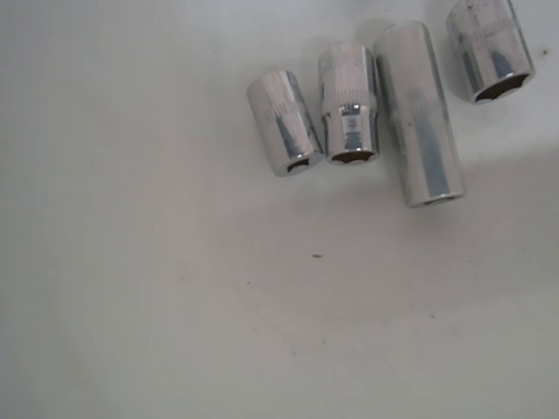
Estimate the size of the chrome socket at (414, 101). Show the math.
Physical size ≈ 4.9 cm
Edge pixels: (398, 24), (437, 203)
Apparent size = √((437 - 398)² + (203 - 24)²) = 183 px
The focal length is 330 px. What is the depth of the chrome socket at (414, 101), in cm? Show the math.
Distance = focal length · physical size / apparent size = 330 · 4.9 / 183 = 8.8 cm
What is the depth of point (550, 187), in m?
0.096
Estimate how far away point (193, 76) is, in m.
0.103
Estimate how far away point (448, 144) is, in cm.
9.0
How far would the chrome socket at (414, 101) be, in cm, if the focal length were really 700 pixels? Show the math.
Distance = focal length · physical size / apparent size = 700 · 4.9 / 183 = 18.7 cm
